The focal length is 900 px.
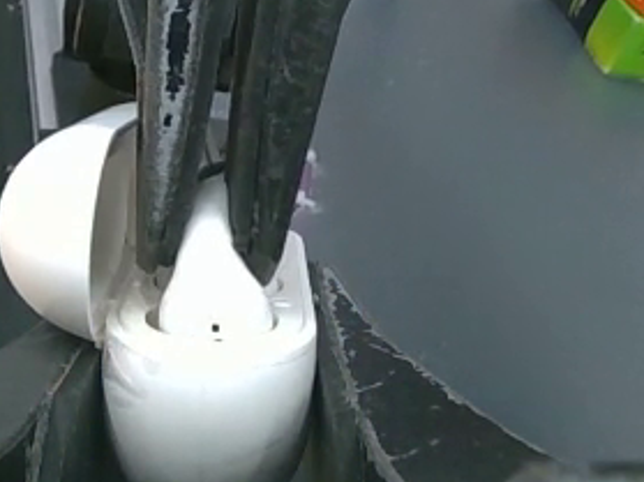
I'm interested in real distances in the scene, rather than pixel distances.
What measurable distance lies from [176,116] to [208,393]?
0.094 ft

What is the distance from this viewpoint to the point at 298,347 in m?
0.103

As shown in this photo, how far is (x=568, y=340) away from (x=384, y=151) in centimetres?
16.0

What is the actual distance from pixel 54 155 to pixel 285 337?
3.4 centimetres

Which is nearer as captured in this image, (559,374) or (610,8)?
(559,374)

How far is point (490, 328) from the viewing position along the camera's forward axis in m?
0.473

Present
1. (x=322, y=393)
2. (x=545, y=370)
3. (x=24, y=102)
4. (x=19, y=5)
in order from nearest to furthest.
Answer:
(x=322, y=393)
(x=545, y=370)
(x=24, y=102)
(x=19, y=5)

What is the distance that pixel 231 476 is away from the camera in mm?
97

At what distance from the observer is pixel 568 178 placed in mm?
604

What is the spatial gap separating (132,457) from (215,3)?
0.159 ft

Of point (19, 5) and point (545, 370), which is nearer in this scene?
point (545, 370)

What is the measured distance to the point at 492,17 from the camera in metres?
0.760

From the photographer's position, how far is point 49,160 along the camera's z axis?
0.103 m

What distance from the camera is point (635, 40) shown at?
2.348ft

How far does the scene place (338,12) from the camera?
0.093 meters

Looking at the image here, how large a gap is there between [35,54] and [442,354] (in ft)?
0.985

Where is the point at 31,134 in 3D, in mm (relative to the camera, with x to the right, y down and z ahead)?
(-161, -59, 486)

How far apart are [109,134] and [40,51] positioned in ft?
1.534

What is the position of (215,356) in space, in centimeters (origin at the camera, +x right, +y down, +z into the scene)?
(-1.1, 1.2, 9.4)

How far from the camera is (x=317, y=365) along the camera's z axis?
10.3 centimetres

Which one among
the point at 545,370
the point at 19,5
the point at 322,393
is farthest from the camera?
the point at 19,5

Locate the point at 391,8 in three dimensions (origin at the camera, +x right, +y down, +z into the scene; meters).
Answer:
(0.056, -0.189, 0.719)
